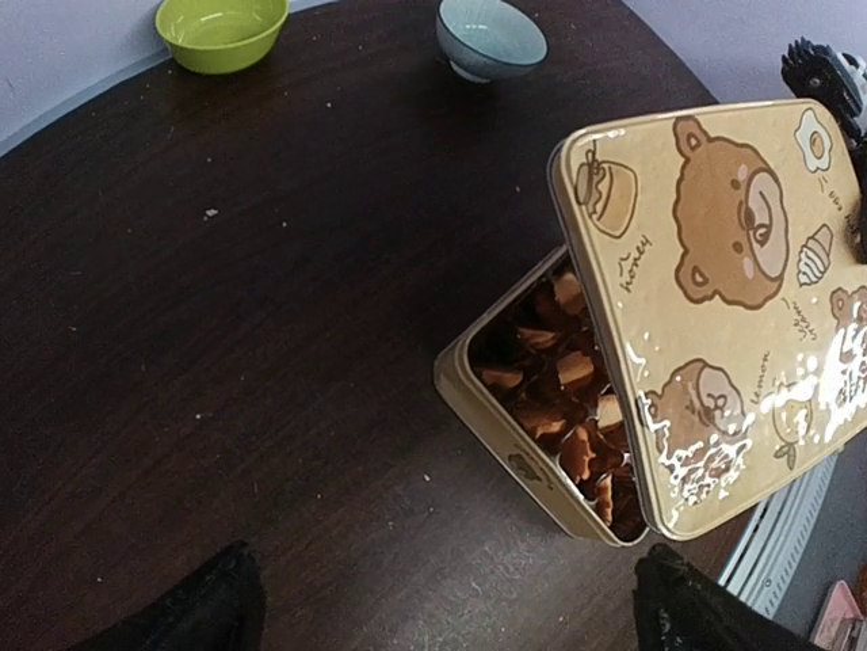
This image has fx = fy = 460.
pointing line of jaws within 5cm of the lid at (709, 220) no
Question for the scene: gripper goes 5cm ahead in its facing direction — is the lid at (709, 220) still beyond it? yes
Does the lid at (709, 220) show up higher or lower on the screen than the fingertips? higher
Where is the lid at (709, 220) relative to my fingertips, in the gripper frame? 10.8cm to the right, then 6.4cm up, then 10.9cm forward
